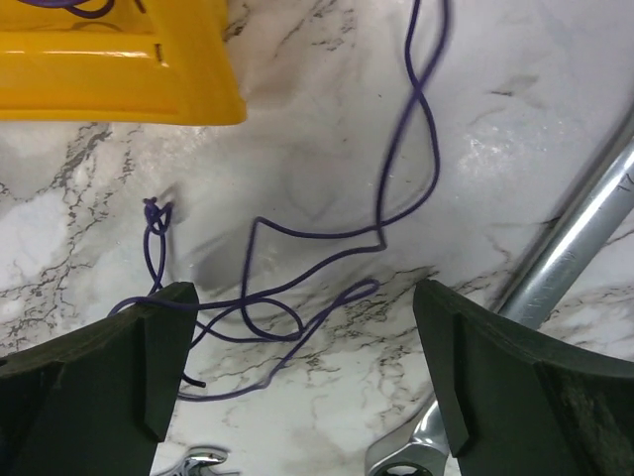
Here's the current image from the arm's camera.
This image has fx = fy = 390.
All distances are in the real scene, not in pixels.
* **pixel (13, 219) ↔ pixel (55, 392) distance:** 4.6 in
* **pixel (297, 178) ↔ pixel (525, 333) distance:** 3.4 in
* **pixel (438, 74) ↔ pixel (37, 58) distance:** 4.2 in
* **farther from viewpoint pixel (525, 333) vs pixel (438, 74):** Pixel (438, 74)
